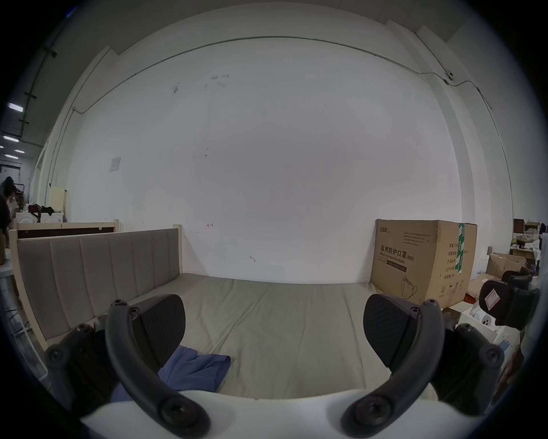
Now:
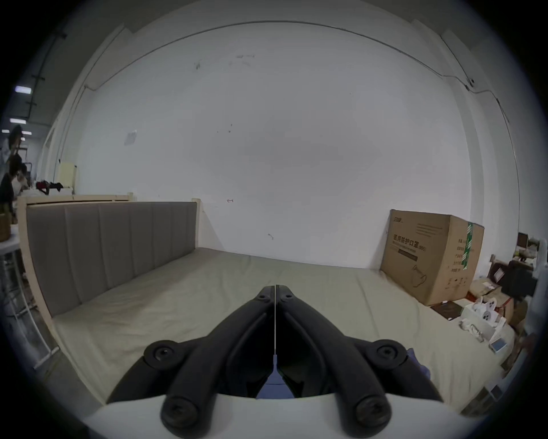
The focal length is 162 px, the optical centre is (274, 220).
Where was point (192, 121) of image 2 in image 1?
[170, 146]
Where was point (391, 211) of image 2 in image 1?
[377, 221]
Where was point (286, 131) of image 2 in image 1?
[261, 150]
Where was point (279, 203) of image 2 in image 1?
[258, 224]
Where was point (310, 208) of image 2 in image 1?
[290, 227]
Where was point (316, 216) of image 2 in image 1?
[297, 235]
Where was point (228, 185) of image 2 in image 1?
[207, 210]
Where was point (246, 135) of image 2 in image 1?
[222, 157]
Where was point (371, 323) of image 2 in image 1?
[354, 346]
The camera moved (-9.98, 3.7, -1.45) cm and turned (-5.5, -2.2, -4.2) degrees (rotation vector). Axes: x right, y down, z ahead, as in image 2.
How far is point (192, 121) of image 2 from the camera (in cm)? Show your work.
Match in image 1: (170, 146)
Lens distortion: too large to triangulate
Estimated depth ≈ 113.9 cm
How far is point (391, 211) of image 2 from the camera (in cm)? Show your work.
Match in image 1: (377, 221)
Lens distortion: too large to triangulate
Estimated depth ≈ 107.7 cm
